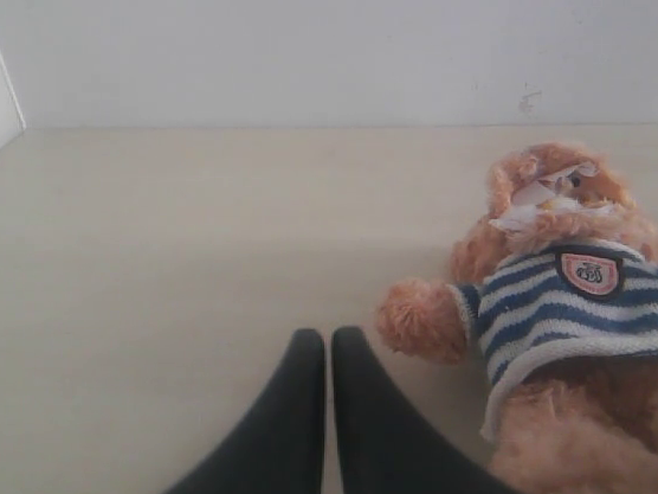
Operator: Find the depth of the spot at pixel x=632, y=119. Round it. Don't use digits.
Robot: Sixty-four centimetres
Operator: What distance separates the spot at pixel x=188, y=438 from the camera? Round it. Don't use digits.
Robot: Thirty-three centimetres
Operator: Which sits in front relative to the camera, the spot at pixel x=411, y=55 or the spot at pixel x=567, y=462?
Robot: The spot at pixel x=567, y=462
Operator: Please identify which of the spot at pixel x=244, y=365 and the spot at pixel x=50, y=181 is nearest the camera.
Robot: The spot at pixel x=244, y=365
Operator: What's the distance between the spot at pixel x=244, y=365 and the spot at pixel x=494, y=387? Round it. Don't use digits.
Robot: Sixteen centimetres
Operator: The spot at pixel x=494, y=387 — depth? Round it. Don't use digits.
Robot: Twenty-nine centimetres
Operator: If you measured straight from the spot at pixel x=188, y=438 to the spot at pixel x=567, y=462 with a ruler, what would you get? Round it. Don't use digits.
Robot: Twenty centimetres
